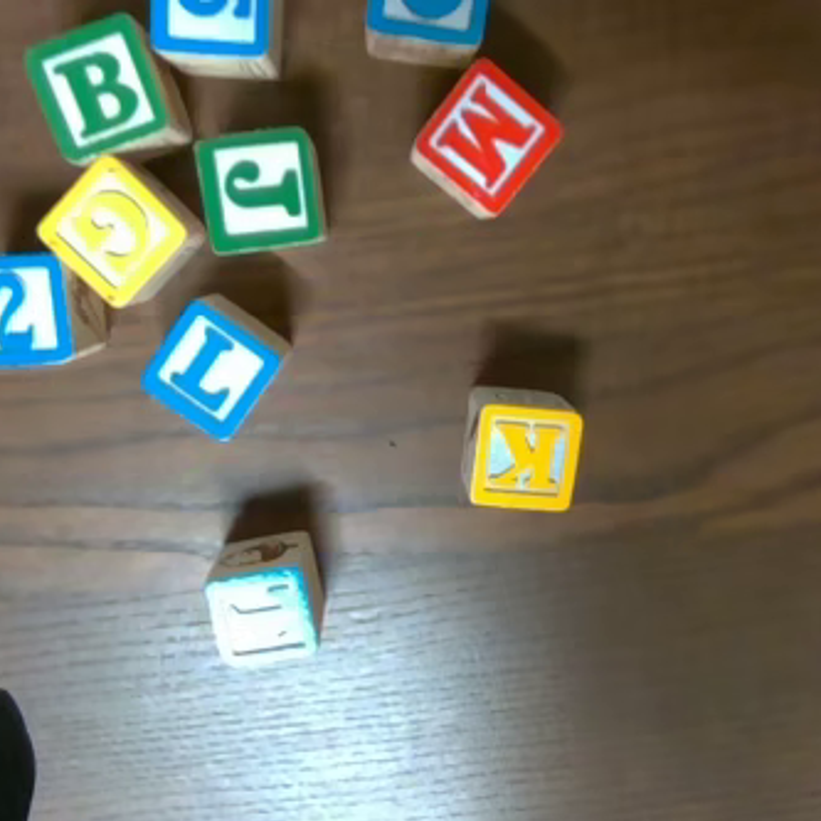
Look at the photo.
- Which way in the frame, right or left, does the blue-faced cube near (210, 373) need to be nudged to align with the gripper?
= right
- Measured directly from the gripper's fingertips, is the yellow cube near (117, 230) more than 100 millimetres away? (Y/N)
= Y
- To drag the blue-faced cube near (210, 373) across to the yellow cube near (117, 230), does it go up or down in the image?
= up
